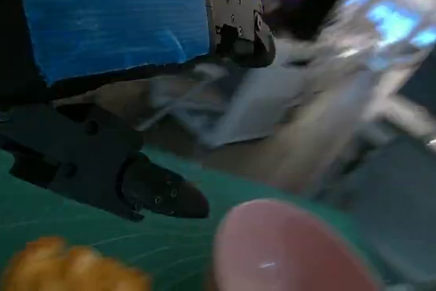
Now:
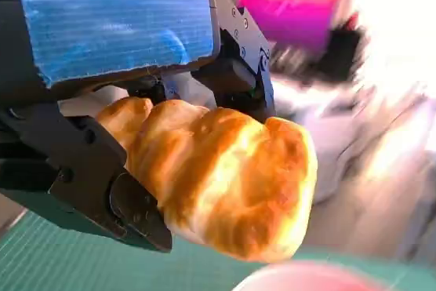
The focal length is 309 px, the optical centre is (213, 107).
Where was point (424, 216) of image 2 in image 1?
[339, 168]
